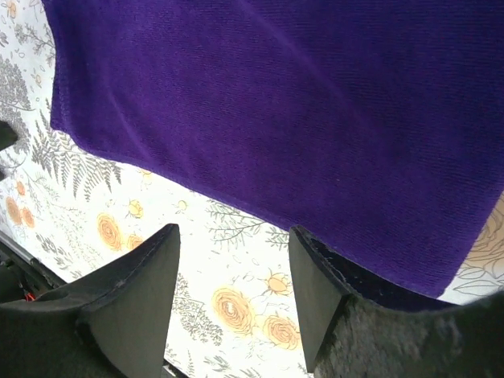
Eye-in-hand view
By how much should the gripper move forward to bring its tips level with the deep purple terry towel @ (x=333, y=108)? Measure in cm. 4.9 cm.
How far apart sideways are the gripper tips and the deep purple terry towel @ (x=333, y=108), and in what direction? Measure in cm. 4.5 cm right.
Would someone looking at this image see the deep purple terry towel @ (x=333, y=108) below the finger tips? No.
